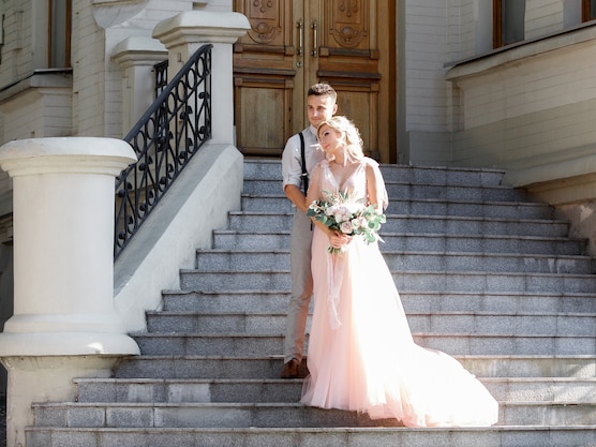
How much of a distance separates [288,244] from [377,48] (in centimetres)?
594

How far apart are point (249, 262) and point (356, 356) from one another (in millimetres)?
3230

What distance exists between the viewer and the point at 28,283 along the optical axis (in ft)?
45.8

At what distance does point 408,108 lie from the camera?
21.4m

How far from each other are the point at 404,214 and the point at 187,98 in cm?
201

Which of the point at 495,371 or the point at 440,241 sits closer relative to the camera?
the point at 495,371

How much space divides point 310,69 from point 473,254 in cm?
536

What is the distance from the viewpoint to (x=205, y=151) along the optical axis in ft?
55.8

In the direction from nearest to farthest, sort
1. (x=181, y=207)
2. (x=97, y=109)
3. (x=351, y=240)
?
(x=351, y=240) → (x=181, y=207) → (x=97, y=109)

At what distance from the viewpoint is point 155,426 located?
13257mm

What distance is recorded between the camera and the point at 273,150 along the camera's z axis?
21.0 m

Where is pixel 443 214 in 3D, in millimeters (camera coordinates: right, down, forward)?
(1195, -71, 17923)

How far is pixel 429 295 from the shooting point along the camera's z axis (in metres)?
15.5

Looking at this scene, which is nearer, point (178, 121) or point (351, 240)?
point (351, 240)

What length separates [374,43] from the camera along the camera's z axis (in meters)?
21.9

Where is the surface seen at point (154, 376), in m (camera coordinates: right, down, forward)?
(-0.93, 0.99, 14.09)

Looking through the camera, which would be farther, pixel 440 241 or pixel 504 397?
pixel 440 241

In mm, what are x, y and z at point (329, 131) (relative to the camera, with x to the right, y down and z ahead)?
(191, -558, 13178)

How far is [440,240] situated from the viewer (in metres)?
16.9

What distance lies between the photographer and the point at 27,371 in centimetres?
1381

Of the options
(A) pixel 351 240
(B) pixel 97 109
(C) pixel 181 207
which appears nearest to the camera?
(A) pixel 351 240

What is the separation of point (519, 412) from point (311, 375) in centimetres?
133

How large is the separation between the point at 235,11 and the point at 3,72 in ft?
16.3
